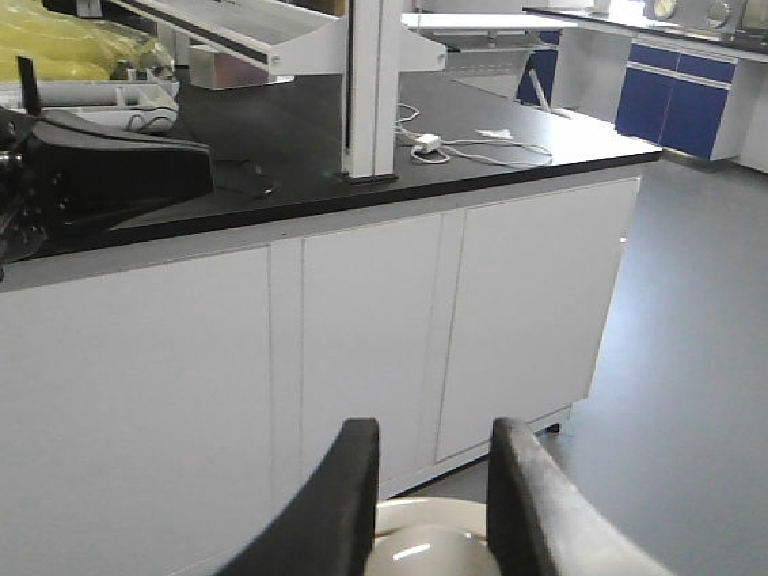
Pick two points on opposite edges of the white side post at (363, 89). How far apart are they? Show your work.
Physical size ≈ 8.9 cm
Endpoints: (344, 88), (397, 91)
Apparent size = √((397 - 344)² + (91 - 88)²) = 53 px
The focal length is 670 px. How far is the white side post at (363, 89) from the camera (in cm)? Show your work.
Distance = focal length · physical size / apparent size = 670 · 8.9 / 53 = 112.5 cm
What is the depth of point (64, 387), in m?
0.972
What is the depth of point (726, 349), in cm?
231.8
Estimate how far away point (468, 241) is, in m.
1.308
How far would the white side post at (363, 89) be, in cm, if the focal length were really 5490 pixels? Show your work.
Distance = focal length · physical size / apparent size = 5490 · 8.9 / 53 = 921.9 cm
